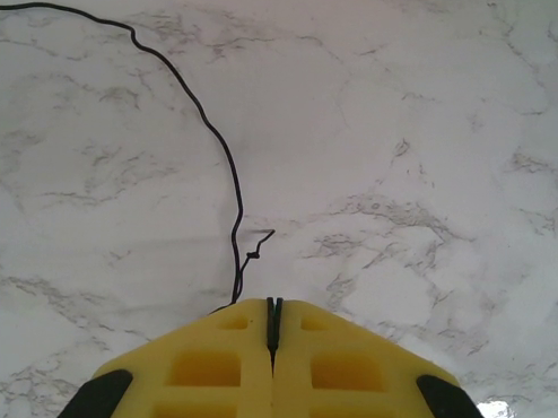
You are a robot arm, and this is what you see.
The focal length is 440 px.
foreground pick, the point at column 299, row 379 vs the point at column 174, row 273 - The point at column 299, row 379.
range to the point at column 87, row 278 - 264 mm.
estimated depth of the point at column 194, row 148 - 280 mm.
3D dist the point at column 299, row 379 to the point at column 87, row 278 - 232 mm.
